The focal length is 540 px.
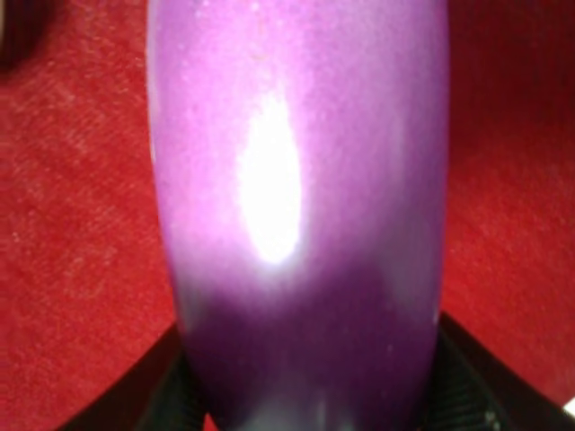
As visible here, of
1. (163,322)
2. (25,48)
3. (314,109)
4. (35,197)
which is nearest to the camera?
(314,109)

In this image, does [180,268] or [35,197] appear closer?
[180,268]

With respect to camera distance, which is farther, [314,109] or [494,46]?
[494,46]

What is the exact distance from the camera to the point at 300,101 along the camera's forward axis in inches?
2.74

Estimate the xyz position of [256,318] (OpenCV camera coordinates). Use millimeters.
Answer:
(-4, 15, 77)

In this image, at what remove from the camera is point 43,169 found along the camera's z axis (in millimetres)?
218

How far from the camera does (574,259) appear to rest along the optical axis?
0.246m

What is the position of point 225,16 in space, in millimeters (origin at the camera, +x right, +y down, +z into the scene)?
(-8, -25, 70)

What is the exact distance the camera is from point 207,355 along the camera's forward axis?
0.084 metres

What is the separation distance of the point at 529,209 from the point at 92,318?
19.7 cm

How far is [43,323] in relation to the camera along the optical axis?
0.804 feet

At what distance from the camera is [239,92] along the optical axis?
0.071 metres

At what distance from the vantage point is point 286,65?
2.72 inches

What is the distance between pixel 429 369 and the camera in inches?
3.72

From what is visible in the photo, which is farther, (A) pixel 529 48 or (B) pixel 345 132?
(A) pixel 529 48

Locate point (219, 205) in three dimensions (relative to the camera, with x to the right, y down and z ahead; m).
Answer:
(-0.009, -0.001, 0.074)

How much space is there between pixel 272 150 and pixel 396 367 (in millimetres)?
39

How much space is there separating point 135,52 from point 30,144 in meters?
0.055

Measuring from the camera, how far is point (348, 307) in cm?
7.6

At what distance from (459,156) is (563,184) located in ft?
0.156

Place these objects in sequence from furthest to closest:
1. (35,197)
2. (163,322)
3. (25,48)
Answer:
(163,322) > (35,197) > (25,48)
